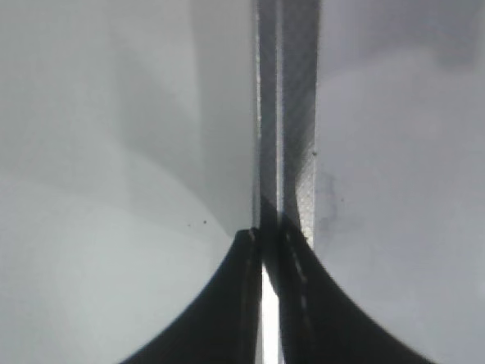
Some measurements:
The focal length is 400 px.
the grey frame rail seen at column 287, row 118 offset from gripper (L/R) ... 4 mm to the right.
the grey frame rail seen at column 287, row 118 offset from the fingertips along pointing direction ... 10 mm.
